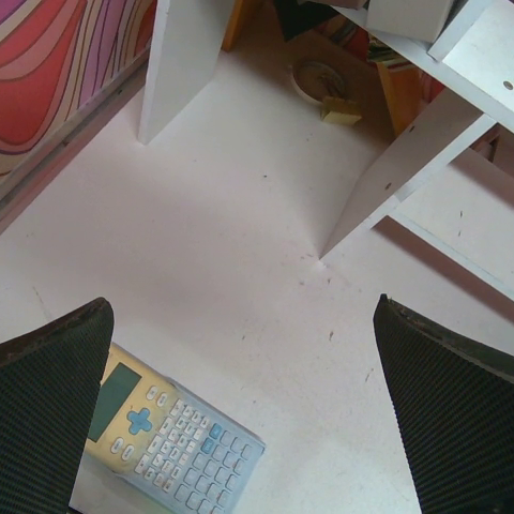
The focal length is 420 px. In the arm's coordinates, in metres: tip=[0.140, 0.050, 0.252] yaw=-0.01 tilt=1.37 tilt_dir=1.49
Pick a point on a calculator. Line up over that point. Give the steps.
Calculator: at (155, 434)
Spot straight below the gripper: (153, 402)
Offset right in the image: about 0.004 m
Offset up in the image: about -0.024 m
Image right, in the arm's axes = (cos(yaw), sin(yaw)) = (cos(-0.01), sin(-0.01)) = (1.000, -0.010)
Image up, in the arm's axes = (-sin(yaw), cos(yaw)) = (0.010, 1.000)
Move = offset right * image right + offset up * image up = 0.004 * (1.000, -0.010) + (-0.024) * (0.010, 1.000) = (0.004, -0.024) m
New position = tip + move = (0.140, 0.050) + (0.004, -0.024) = (0.144, 0.026) m
Distance to move = sqrt(0.004^2 + (-0.024)^2) = 0.024 m
Lined up already (within 0.02 m)? 0.024 >= 0.02, so no
